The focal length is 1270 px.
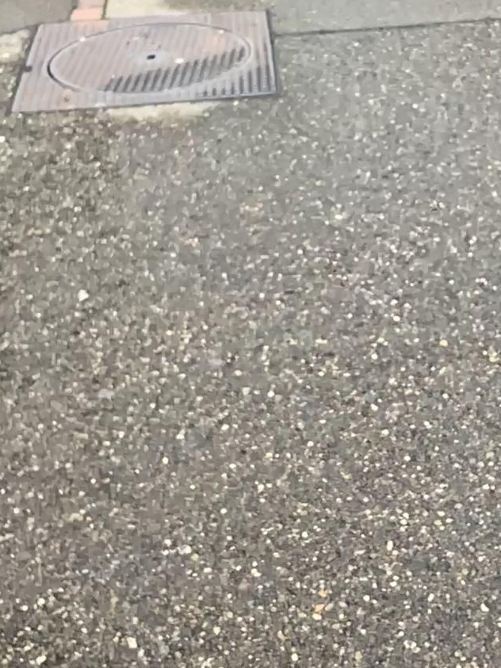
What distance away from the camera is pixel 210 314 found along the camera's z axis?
2.87 meters

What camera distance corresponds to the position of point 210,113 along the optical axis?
12.6 feet

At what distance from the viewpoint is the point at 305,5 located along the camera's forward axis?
458 centimetres

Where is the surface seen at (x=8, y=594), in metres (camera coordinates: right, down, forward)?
(-0.39, 0.43, 2.18)

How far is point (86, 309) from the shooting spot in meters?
2.93

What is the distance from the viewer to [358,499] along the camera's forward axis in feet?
7.56

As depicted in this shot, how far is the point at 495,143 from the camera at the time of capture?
3.52m

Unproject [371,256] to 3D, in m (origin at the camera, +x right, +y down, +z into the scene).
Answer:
(0.29, -0.19, 3.04)

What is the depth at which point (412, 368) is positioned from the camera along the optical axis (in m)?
2.64

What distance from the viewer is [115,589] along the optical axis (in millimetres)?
2169

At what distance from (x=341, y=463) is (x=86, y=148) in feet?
5.34

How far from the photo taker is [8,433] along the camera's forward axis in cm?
256

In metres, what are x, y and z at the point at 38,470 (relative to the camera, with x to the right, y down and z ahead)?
(-0.39, 0.25, 2.46)
